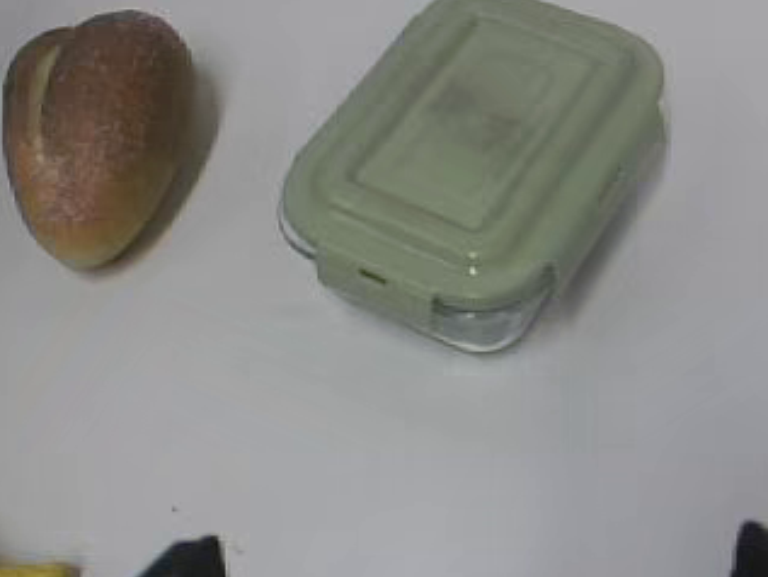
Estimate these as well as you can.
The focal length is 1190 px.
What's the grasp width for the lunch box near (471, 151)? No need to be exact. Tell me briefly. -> I'd put it at 4 inches.
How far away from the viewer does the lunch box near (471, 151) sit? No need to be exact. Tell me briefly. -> It's 16 inches away.
